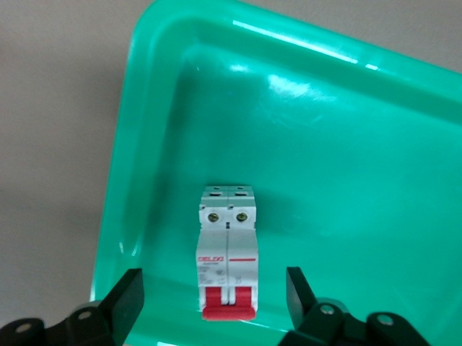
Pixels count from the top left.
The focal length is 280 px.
Q1. How wide is the breaker, so I know how far to open the claw?
1. 1.7 centimeters 2. 15.2 centimeters 3. 7.3 centimeters 4. 3.5 centimeters
A1. 4.

Q2. What would the breaker measure tip to tip?
1. 8.9 centimeters 2. 17.2 centimeters
A2. 1.

Q3. For the breaker and the green tray, whose distance to the camera is larger?
1. the breaker 2. the green tray
A3. 2.

